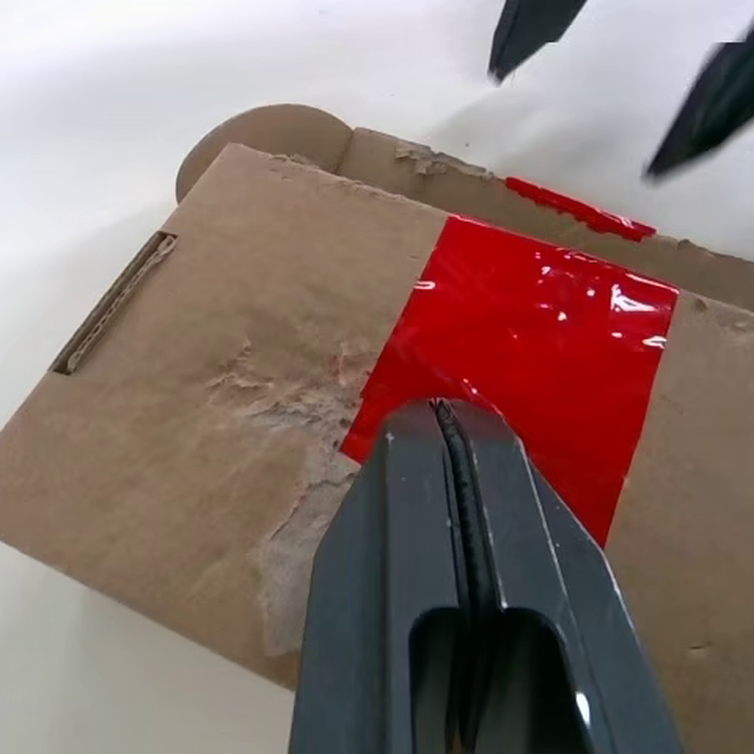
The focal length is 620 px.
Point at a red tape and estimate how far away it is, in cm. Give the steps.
Location: (528, 329)
Edges: (392, 331), (644, 416)
Apparent span = √((644 − 392)² + (416 − 331)²) = 266 px
Actual span ≈ 4.5 cm
Distance = focal length × actual span / apparent span = 620 × 4.5 / 266 = 10.5 cm
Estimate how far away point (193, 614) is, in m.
0.089
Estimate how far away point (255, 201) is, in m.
0.127
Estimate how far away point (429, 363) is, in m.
0.109
